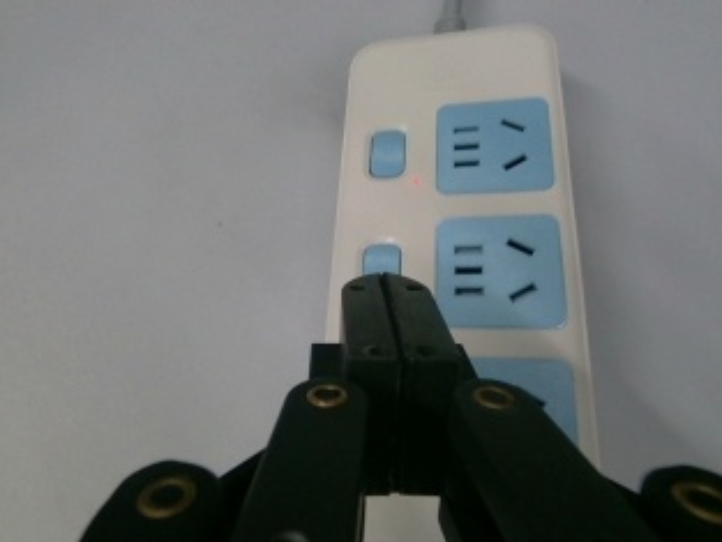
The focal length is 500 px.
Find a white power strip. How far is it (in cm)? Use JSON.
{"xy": [457, 211], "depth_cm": 14.9}
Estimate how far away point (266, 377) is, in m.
0.175
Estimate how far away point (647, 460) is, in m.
0.139
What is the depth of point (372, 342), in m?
0.078
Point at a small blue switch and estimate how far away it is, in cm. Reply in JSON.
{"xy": [388, 139], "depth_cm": 16.5}
